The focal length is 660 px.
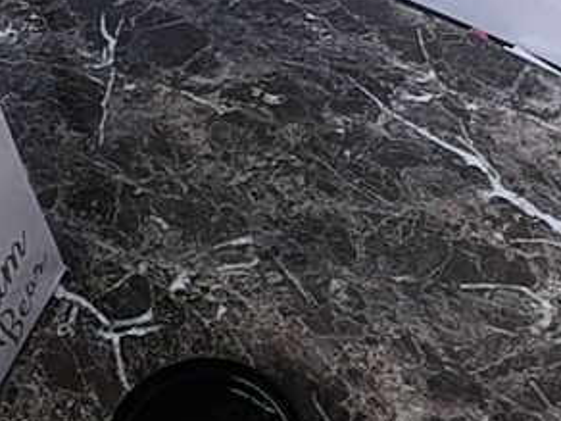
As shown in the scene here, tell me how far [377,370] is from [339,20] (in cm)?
31.1

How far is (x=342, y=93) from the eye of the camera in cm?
47.1

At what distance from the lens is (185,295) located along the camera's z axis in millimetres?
363

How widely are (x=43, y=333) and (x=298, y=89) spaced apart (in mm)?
249

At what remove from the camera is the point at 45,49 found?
52.0cm

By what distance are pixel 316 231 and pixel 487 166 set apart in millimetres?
127

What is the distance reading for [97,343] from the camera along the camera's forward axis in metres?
0.343

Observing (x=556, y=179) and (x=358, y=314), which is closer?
(x=358, y=314)

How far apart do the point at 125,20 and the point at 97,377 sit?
332 millimetres

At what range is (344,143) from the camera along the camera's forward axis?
439 millimetres

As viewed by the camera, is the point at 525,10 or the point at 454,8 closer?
the point at 525,10

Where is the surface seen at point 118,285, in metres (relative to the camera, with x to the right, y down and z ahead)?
(-0.092, 0.043, 0.367)

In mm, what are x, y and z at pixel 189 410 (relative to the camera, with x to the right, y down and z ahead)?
(-40, 91, 288)

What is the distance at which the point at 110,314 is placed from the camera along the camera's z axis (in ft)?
1.164

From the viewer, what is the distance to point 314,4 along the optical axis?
0.546 metres

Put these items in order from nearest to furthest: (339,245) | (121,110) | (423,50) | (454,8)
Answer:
(339,245), (121,110), (423,50), (454,8)

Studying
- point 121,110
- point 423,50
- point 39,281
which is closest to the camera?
point 39,281

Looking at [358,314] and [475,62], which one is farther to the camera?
[475,62]

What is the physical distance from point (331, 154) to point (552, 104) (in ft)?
0.586

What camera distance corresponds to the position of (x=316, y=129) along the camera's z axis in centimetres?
44.6

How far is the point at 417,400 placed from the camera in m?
0.321

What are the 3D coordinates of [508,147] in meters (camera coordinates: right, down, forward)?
(0.157, -0.042, 0.434)

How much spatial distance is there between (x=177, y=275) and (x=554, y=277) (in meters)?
0.220
